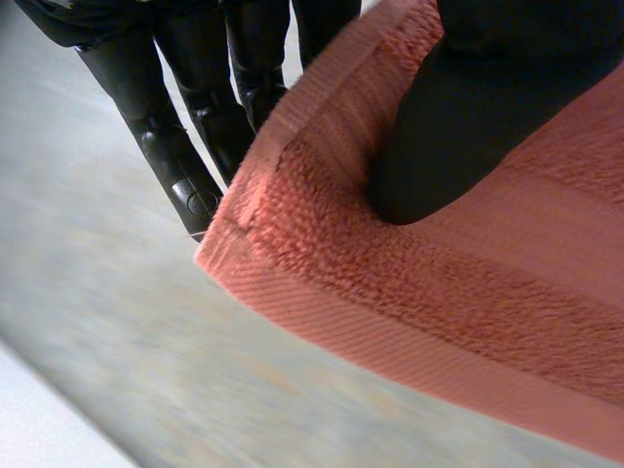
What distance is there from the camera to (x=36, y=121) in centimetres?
88.6

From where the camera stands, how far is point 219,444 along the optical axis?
0.55 meters

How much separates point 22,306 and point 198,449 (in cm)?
49.3

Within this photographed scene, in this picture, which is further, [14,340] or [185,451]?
[14,340]

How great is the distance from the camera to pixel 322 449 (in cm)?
49.3

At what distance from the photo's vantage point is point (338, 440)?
0.49m

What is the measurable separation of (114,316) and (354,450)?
464mm

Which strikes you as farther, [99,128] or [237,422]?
[99,128]

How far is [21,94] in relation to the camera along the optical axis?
3.055 ft

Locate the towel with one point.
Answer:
[409,292]

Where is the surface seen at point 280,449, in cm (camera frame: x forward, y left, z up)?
(51.2, 4.4, -28.7)

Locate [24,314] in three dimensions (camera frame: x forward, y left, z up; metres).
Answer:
(0.752, 0.571, -0.153)

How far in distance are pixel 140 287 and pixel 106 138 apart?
0.34 metres

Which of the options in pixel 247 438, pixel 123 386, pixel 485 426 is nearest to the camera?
pixel 485 426

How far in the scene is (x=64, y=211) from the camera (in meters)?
0.78

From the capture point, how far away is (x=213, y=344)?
23.08 inches

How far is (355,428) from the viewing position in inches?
19.08

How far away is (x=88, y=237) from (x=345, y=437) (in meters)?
0.60
